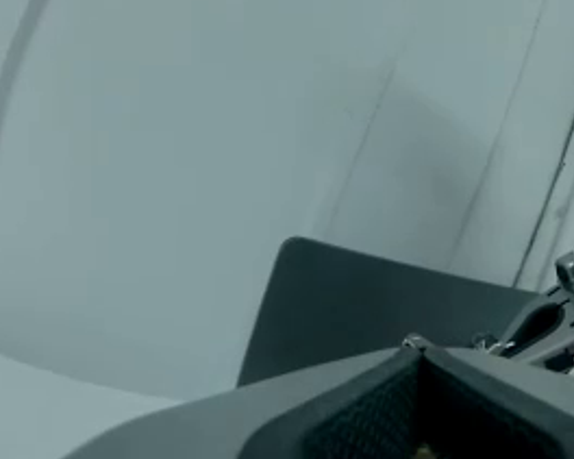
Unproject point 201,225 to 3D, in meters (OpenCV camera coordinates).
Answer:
(-0.118, -0.005, 0.476)

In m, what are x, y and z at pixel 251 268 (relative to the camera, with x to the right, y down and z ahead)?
(-0.053, 0.057, 0.507)

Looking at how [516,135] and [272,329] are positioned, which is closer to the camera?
[272,329]

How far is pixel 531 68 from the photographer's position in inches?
19.67

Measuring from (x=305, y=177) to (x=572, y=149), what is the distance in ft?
2.07

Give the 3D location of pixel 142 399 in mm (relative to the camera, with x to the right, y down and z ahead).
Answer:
(-193, 211, 419)

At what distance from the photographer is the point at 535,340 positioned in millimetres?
231

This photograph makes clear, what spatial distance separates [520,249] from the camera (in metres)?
0.63

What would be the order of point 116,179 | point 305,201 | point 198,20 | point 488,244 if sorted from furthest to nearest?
point 488,244 → point 305,201 → point 116,179 → point 198,20

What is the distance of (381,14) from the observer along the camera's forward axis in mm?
425

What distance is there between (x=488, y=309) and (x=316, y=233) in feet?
1.07

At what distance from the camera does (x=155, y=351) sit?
0.51 metres

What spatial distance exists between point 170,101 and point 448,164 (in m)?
0.45

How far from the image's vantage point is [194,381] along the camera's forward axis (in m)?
0.54

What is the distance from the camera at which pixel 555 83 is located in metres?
0.52

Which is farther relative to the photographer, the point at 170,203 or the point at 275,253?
the point at 275,253

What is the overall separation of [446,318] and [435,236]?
0.540ft

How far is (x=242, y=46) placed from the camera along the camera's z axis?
0.41 m

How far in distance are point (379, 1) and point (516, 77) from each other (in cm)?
33.3

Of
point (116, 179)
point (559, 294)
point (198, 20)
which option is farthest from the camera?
point (116, 179)

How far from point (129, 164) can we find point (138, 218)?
0.232 feet

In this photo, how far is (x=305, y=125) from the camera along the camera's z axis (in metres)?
0.46

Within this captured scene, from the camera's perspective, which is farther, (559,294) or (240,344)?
(240,344)
